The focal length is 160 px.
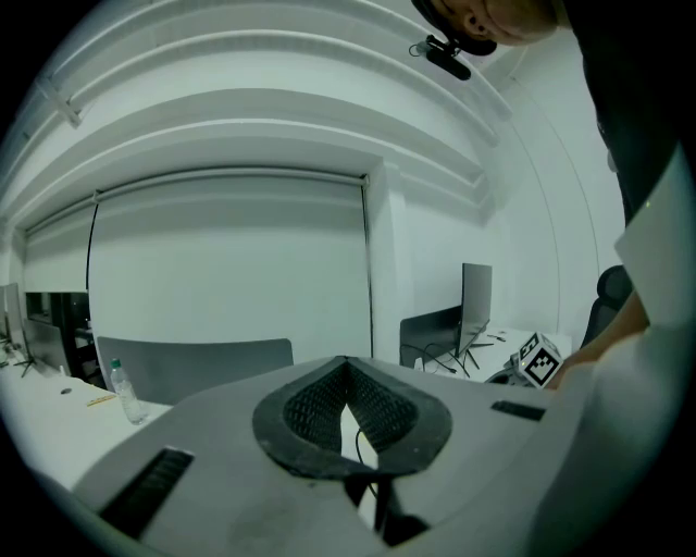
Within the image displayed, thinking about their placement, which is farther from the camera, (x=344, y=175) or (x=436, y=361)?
(x=344, y=175)

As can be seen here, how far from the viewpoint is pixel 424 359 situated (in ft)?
2.190

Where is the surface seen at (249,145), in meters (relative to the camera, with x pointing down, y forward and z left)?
(-0.588, 0.548, 0.434)

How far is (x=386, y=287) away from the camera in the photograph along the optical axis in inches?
30.47

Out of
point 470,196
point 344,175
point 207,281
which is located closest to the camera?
point 207,281

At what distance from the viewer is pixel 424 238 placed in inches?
32.44

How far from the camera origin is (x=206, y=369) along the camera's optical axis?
14.68 inches

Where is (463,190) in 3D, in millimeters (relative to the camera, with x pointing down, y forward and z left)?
(-671, 1030, -908)

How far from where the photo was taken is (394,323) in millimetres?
719

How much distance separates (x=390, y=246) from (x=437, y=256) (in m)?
0.335

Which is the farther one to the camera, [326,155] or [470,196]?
[470,196]

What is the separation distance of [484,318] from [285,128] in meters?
1.400

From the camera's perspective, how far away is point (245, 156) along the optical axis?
0.607m

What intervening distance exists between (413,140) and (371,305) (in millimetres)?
1043

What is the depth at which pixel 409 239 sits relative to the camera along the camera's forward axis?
29.15 inches

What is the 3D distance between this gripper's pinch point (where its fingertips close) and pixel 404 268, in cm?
66.6

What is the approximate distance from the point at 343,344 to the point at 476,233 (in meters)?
1.259

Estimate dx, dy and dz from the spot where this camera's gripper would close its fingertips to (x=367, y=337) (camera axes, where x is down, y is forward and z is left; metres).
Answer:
(0.287, 0.768, -0.104)

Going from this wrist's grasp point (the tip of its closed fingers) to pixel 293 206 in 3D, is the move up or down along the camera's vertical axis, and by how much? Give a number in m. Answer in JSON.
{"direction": "up", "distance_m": 0.412}

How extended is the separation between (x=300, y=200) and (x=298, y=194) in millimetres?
40

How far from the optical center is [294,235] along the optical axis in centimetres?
76.6

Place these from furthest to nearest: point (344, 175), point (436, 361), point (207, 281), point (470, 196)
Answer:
point (470, 196) → point (344, 175) → point (436, 361) → point (207, 281)

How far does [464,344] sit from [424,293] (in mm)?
323

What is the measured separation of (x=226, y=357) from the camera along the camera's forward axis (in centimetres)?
40.2

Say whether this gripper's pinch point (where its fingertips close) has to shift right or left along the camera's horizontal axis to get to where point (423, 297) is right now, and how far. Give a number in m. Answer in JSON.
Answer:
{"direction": "right", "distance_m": 0.391}

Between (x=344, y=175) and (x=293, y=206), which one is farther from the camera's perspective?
(x=344, y=175)

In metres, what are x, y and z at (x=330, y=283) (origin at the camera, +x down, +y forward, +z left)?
(0.033, 0.819, 0.085)
